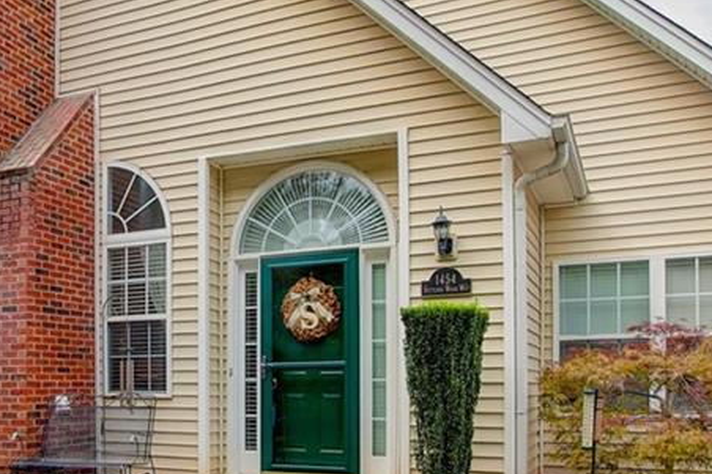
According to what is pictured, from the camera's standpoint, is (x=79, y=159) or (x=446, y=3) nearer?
(x=79, y=159)

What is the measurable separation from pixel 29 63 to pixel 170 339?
359cm

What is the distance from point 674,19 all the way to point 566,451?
181 inches

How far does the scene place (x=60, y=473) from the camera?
7.06m

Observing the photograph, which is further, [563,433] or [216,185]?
[216,185]

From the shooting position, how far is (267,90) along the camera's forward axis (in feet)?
27.3

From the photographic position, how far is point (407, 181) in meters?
7.77

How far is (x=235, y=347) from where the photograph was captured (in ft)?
27.0

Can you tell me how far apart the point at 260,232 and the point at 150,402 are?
7.12ft

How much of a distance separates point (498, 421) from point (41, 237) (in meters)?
4.78

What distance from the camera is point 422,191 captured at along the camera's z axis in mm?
7749

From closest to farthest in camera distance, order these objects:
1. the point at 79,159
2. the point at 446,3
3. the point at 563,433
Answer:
1. the point at 563,433
2. the point at 79,159
3. the point at 446,3

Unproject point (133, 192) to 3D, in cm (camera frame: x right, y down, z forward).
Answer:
(-249, -50, 860)

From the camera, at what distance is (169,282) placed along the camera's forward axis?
323 inches

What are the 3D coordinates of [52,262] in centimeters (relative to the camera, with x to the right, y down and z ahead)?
(-315, 24, 780)

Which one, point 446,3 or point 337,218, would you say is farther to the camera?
point 446,3

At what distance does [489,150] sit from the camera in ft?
25.1

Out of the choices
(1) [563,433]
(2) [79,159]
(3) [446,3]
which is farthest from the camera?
(3) [446,3]

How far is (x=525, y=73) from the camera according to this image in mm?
9812

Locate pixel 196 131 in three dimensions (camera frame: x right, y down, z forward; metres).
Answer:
(-1.73, -1.13, 8.43)

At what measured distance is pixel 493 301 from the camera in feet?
24.5

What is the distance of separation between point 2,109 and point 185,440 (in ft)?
13.4

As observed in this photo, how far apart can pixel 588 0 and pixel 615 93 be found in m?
1.11
